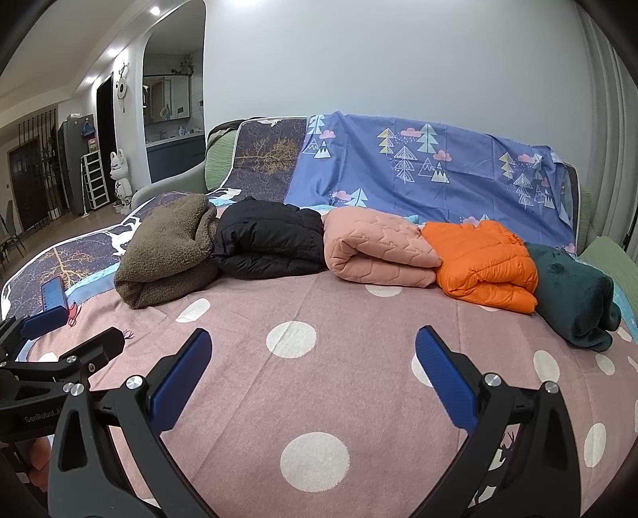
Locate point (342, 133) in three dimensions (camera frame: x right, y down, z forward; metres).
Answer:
(0.131, -0.623, 1.088)

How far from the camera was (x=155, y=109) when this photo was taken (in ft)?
8.419

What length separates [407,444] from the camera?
0.637 ft

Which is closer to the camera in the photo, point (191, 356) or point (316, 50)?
point (191, 356)

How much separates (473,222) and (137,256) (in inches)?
45.05

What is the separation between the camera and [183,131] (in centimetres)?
305.8

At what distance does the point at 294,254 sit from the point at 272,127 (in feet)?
3.540

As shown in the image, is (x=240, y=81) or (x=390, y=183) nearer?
(x=390, y=183)

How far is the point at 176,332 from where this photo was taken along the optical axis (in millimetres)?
349

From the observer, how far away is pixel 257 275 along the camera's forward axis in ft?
1.490

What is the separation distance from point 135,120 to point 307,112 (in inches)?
88.98

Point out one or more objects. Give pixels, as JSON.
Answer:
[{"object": "dark teal fleece", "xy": [574, 295]}]

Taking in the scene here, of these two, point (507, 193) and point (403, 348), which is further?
point (507, 193)

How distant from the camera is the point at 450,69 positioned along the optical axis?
82.5cm

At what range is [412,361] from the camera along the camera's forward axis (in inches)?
11.44

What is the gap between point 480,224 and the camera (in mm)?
542

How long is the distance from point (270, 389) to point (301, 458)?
0.315ft

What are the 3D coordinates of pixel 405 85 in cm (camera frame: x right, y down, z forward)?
(46.2, -89.7, 96.4)
